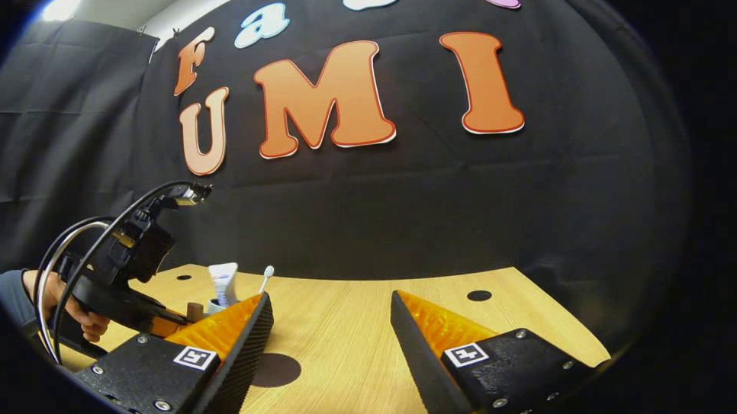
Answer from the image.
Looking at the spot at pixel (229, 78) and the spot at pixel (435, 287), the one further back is the spot at pixel (229, 78).
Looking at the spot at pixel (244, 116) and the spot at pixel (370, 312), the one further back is the spot at pixel (244, 116).
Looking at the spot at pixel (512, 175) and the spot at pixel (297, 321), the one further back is the spot at pixel (512, 175).
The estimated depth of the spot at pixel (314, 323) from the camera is 40 cm.
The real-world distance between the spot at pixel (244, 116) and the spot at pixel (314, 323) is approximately 63 cm.
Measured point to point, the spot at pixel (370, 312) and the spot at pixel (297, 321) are 14 cm apart.
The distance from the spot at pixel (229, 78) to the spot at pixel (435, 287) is 89 cm.
